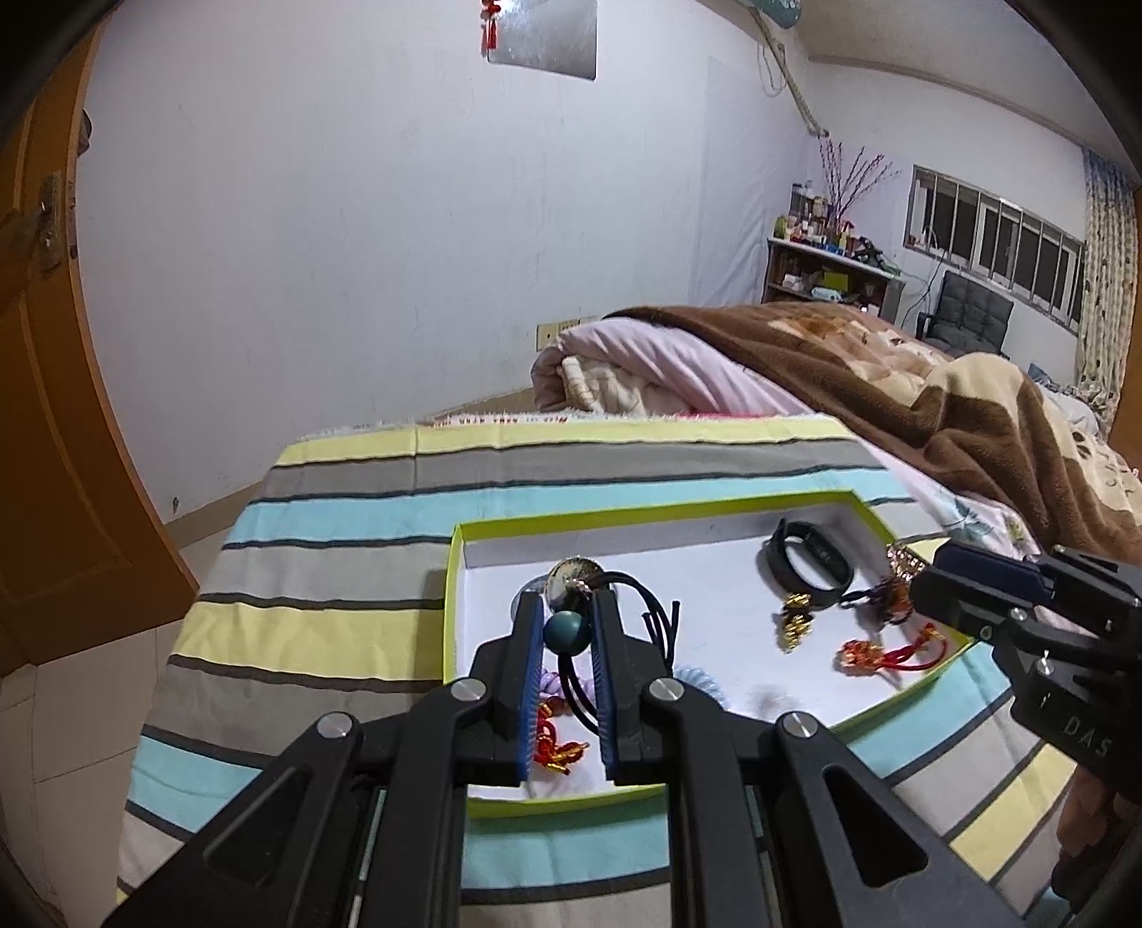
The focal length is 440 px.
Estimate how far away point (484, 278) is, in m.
1.162
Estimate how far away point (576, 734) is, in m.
0.171
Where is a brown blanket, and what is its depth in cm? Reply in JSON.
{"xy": [929, 427], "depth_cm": 52.0}
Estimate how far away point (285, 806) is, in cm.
4.4
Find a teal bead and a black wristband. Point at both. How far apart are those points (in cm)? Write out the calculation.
Teal bead: pixel (564, 632), depth: about 11.4 cm
Black wristband: pixel (826, 555), depth: about 25.1 cm
Gap in the image plane: about 17.3 cm
Depth gap = 25.1 - 11.4 = 13.7 cm
Straight-line distance = sqrt(gap in the image plane^2 + depth gap^2) = sqrt(17.3^2 + 13.7^2) = 22.1 cm
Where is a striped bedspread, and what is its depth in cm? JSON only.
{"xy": [319, 610], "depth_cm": 21.7}
